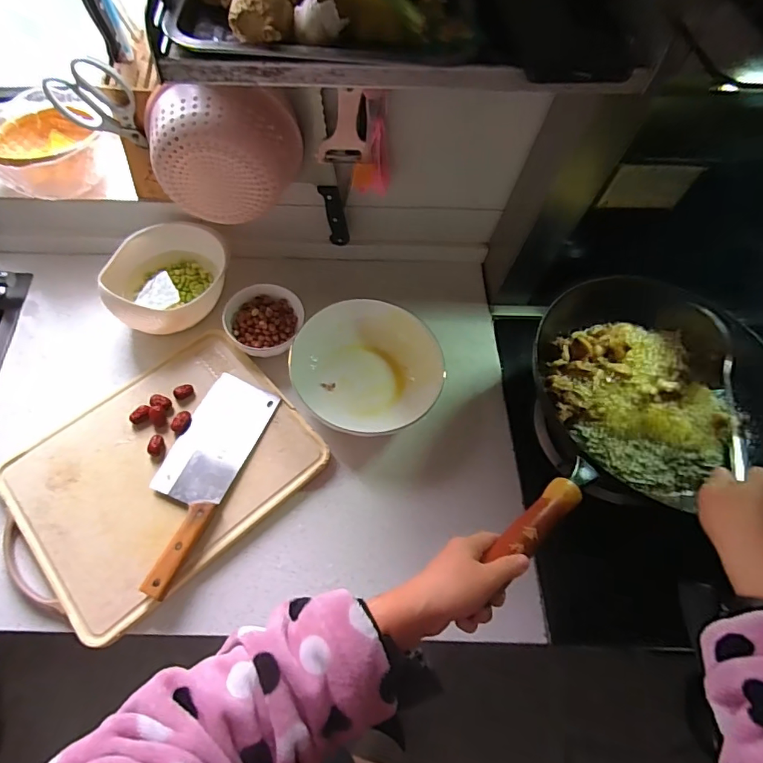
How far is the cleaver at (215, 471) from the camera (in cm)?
63.5
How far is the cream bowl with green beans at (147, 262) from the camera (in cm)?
74.0
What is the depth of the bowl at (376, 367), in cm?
69.4
